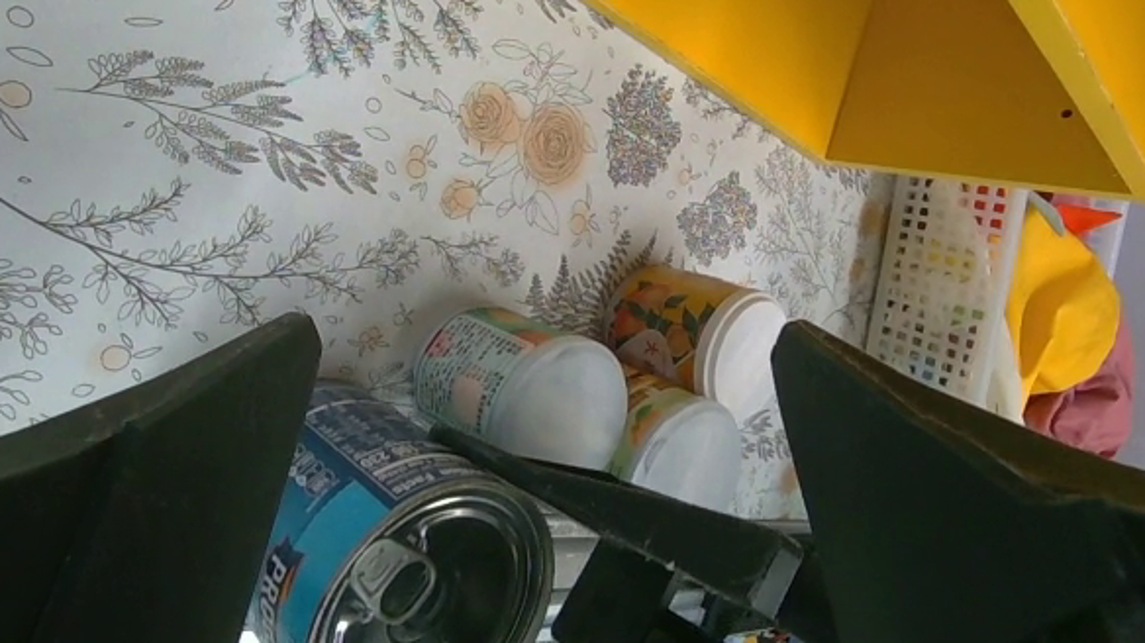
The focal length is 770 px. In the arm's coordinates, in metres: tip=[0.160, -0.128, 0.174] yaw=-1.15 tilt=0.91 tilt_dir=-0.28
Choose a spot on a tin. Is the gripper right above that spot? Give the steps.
Tin: at (404, 575)
Going straight down, the gripper lands at: (243, 212)
Offset right in the picture ≈ 0.001 m
Offset up in the picture ≈ -0.090 m
Picture right, in the arm's axes = (cos(yaw), sin(yaw)) = (cos(-1.15), sin(-1.15)) = (0.408, -0.913)
Picture up, in the arm's axes = (-sin(yaw), cos(yaw)) = (0.913, 0.408)
Move = offset right × picture right + offset up × picture up = 0.001 × (0.408, -0.913) + (-0.090) × (0.913, 0.408) = (-0.082, -0.038) m
Target = tip + move = (0.160, -0.128) + (-0.082, -0.038) = (0.078, -0.166) m
Distance to move = √((-0.082)² + (-0.038)²) = 0.090 m
Lined up (within 0.02 m)? 0.090 ≥ 0.02, so no
